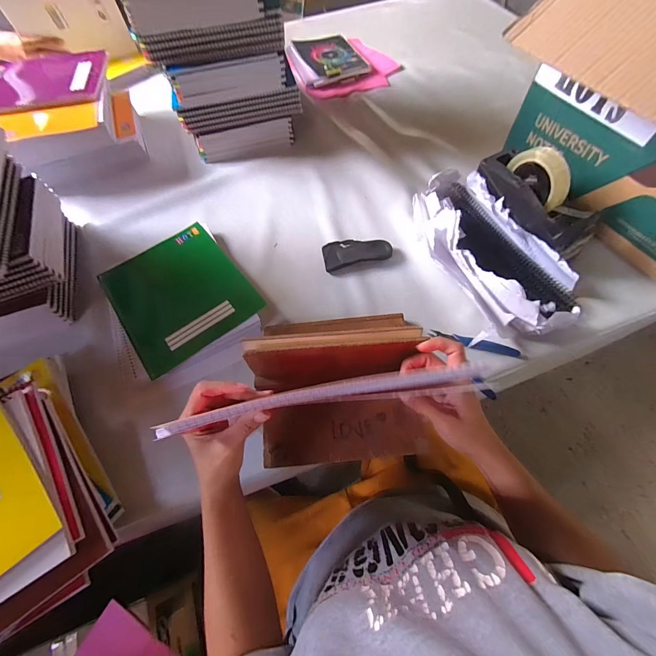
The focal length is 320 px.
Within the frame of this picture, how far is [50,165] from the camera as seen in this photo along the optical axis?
1.846ft

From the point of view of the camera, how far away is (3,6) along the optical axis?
2.353ft

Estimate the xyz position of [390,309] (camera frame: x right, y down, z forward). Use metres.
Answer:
(0.101, -0.031, 0.513)

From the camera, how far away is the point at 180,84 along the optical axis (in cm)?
57.8

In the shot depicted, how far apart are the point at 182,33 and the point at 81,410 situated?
611 millimetres

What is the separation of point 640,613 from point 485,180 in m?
0.544

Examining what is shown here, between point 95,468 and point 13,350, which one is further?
point 13,350

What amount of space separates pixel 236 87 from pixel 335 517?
802 millimetres

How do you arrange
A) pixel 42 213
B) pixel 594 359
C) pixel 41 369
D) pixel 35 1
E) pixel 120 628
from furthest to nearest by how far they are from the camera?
pixel 594 359 → pixel 35 1 → pixel 120 628 → pixel 42 213 → pixel 41 369

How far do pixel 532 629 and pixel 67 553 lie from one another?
40.0 centimetres

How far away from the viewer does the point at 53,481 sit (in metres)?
0.335

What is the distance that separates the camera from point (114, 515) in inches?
14.08

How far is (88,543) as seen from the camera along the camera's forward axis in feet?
1.060

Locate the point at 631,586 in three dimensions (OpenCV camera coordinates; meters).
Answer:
(0.192, 0.163, 0.199)

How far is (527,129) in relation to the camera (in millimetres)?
566

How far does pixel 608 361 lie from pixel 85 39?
1953 millimetres

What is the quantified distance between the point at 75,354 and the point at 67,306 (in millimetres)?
89

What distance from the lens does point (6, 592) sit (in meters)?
0.286

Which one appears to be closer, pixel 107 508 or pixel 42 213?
pixel 107 508

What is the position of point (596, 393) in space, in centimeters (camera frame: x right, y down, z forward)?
(101.5, 24.6, 119.1)

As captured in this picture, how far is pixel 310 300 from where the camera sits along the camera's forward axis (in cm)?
52.9

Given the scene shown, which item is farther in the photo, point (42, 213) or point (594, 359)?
point (594, 359)

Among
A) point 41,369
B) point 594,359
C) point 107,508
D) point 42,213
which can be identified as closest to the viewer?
point 107,508
